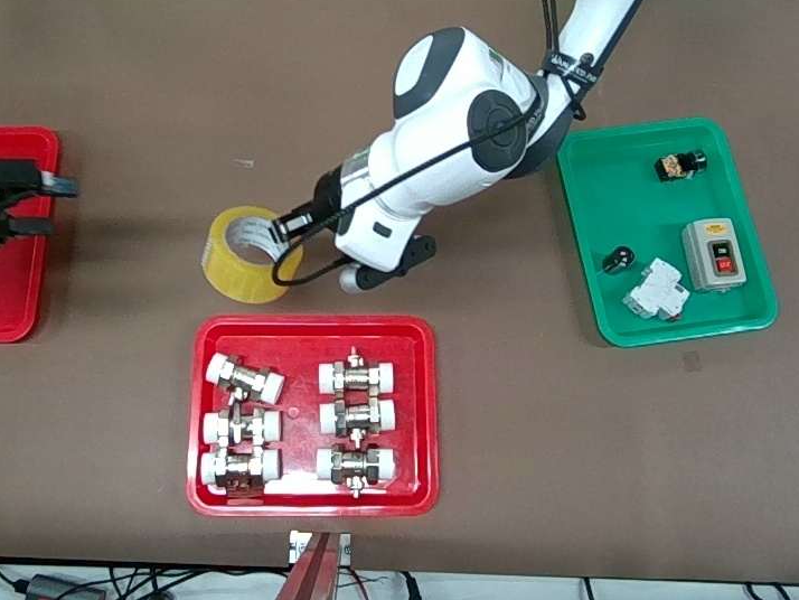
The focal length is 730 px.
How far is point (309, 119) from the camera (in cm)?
117.4
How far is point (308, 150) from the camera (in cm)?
115.4
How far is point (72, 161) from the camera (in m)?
1.150
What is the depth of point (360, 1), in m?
1.226
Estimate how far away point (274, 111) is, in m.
1.179
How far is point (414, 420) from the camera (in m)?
1.017
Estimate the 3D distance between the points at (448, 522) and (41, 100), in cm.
89.3
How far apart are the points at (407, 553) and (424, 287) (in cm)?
36.3
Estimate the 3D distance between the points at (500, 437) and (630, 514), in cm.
19.3
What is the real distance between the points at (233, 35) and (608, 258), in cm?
69.8
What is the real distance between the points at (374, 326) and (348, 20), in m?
0.519
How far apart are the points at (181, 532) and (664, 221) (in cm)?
83.1
